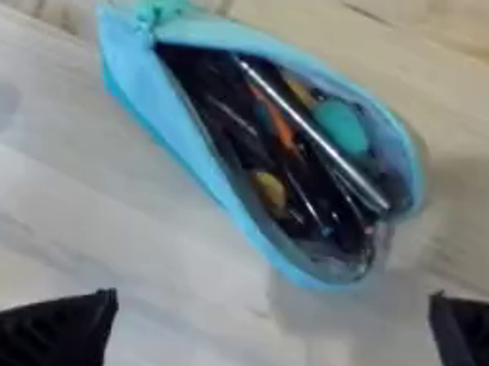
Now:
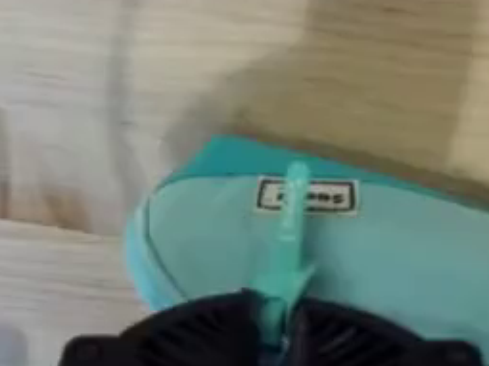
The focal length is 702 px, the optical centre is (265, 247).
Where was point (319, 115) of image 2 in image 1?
[223, 2]
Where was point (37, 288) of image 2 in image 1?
[39, 64]
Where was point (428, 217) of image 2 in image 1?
[244, 26]
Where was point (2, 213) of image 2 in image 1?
[36, 14]
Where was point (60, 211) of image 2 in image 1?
[67, 21]
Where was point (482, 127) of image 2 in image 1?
[308, 30]
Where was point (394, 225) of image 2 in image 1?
[224, 20]
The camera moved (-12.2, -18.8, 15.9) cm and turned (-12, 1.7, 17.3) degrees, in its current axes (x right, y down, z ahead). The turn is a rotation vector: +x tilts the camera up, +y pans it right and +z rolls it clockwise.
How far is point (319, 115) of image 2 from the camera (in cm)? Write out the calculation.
Match in image 1: (223, 2)
Lens distortion: small
With the camera's turn undone = (223, 2) rotated by (12, -1.7, -17.3) degrees = (95, -147)
Shift in y = -147 − 115 = -262 px
Pixels from centre = -147 − 247 = -394 px
Depth = (focal length × move down − pixels from centre × move ahead) / shift = (702 × (-18.8) − (-394) × 15.9) / (-262) = (-13197.6 − (-6264.6)) / (-262) = -6933 / (-262) = 26.5 cm
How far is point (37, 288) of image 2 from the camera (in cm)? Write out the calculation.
Match in image 1: (39, 64)
Lens distortion: small
With the camera's turn undone = (39, 64) rotated by (12, -1.7, -17.3) degrees = (-72, -17)
Shift in y = -17 − 288 = -305 px
Pixels from centre = -17 − 247 = -264 px
Depth = (focal length × move down − pixels from centre × move ahead) / shift = (702 × (-18.8) − (-264) × 15.9) / (-305) = (-13197.6 − (-4197.6)) / (-305) = -9000 / (-305) = 29.5 cm
